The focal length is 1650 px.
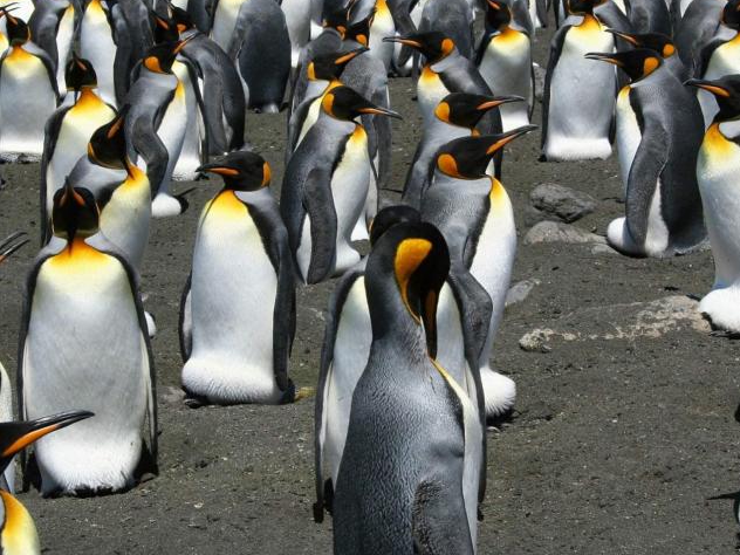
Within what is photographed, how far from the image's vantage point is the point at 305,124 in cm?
976

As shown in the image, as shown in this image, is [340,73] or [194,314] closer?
[194,314]

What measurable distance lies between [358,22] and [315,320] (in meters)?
5.10

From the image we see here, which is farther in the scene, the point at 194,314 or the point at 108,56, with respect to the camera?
the point at 108,56

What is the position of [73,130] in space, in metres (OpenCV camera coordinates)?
(-1.67, -0.83, 9.39)

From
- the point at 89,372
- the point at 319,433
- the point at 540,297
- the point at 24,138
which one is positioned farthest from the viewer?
the point at 24,138

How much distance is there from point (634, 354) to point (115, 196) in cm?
237

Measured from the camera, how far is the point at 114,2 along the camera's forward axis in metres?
14.3

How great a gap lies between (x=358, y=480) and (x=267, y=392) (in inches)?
116

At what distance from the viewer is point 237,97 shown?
11672 millimetres

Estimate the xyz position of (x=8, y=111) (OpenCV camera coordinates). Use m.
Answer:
(-2.57, -1.18, 11.88)

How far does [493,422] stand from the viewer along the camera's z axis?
6329mm

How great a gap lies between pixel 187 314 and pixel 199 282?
21 centimetres

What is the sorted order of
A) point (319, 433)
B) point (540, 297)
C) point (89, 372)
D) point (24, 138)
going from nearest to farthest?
1. point (319, 433)
2. point (89, 372)
3. point (540, 297)
4. point (24, 138)

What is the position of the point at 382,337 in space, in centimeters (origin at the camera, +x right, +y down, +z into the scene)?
(3, 15, 399)

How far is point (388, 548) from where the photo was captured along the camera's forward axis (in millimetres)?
3837

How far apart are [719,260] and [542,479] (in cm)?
216

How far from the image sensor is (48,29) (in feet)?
48.3

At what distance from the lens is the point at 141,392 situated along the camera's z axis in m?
6.05

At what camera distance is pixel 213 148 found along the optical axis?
11.4 meters

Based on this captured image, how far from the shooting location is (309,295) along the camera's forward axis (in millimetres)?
8186

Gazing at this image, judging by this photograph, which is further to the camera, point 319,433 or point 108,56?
point 108,56

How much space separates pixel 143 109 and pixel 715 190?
13.5 ft
